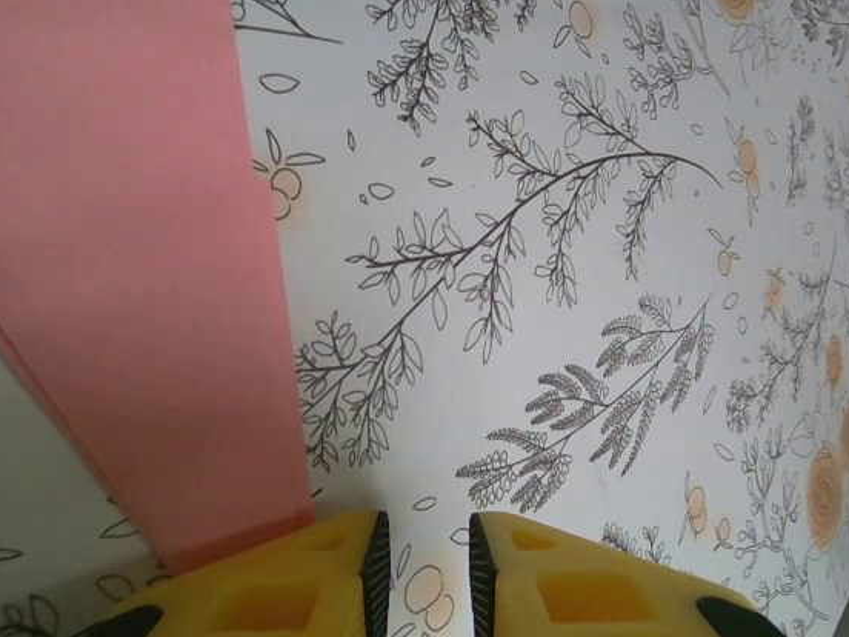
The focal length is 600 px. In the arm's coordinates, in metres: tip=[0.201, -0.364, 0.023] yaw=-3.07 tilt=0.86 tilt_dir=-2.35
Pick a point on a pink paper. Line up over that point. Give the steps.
Pink paper: pixel (97, 213)
Where the gripper would land: (389, 524)
Error right in the picture ≈ -0.046 m
Error up in the picture ≈ 0.047 m
Picture right, in the arm's axes = (cos(yaw), sin(yaw)) = (cos(-3.07), sin(-3.07)) = (-0.997, -0.072)
Picture up, in the arm's axes = (-sin(yaw), cos(yaw)) = (0.072, -0.997)
Move = error right × picture right + error up × picture up = -0.046 × (-0.997, -0.072) + 0.047 × (0.072, -0.997) = (0.049, -0.044) m
New position = tip + move = (0.201, -0.364) + (0.049, -0.044) = (0.250, -0.408) m
Distance to move = √(0.049² + (-0.044)²) = 0.066 m
Lined up before moving (within 0.02 m)? 0.066 ≥ 0.02, so no
